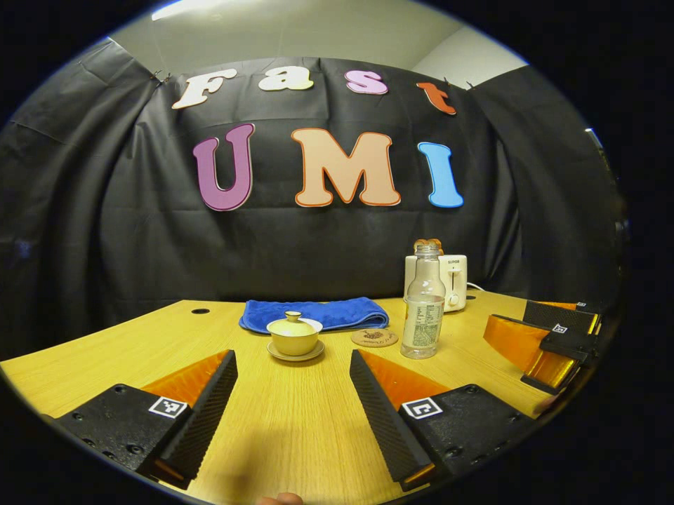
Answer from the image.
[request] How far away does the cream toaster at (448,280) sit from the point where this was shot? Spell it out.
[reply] fifty centimetres
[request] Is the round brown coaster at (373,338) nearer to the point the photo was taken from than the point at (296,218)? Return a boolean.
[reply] true
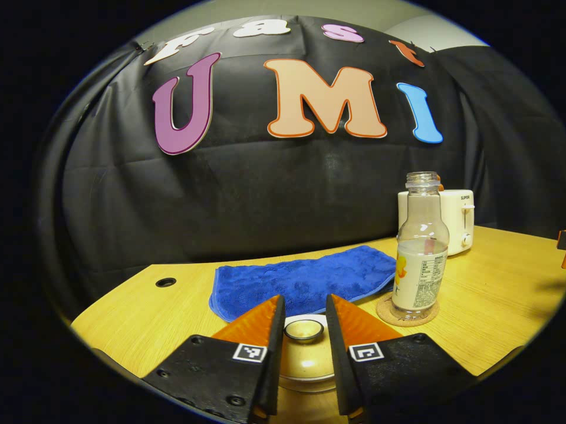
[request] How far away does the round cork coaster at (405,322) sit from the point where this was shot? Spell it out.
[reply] fifteen centimetres
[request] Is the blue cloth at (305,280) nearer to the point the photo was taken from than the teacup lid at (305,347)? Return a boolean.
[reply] false
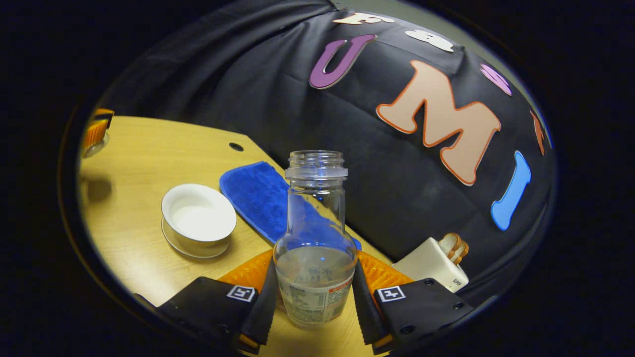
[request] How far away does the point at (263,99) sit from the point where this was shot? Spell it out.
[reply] fifty-four centimetres
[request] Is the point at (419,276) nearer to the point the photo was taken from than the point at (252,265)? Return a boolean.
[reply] false
